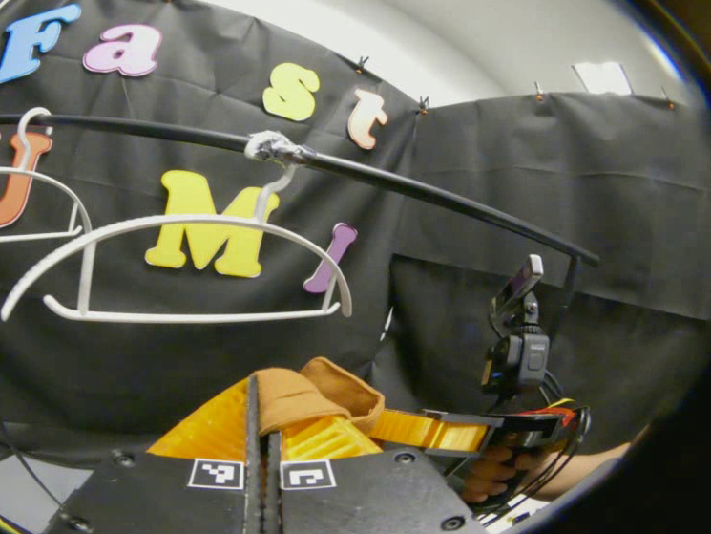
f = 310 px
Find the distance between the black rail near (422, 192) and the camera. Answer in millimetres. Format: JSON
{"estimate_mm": 253}
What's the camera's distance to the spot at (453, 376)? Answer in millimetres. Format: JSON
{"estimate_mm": 834}
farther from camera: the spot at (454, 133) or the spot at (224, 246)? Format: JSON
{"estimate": "spot at (454, 133)"}
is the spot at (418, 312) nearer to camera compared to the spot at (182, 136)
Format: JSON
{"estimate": false}
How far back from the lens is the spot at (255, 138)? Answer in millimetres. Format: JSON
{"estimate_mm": 206}
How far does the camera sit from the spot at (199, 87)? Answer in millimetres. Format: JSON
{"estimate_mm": 580}
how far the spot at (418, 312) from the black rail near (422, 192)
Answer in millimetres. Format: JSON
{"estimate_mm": 744}
